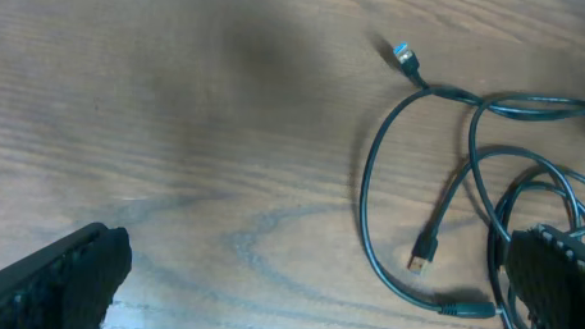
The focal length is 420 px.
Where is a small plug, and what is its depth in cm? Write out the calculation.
Position in the image: (425, 247)
Edge pixels: (416, 272), (430, 232)
Span in pixels = √((430 - 416)² + (272 - 232)²) = 42 px
Actual span ≈ 3.3 cm
Depth = focal length × actual span / span in pixels = 420 × 3.3 / 42 = 33.0 cm
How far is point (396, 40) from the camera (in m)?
0.397
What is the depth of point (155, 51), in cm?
33.1
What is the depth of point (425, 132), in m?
0.374
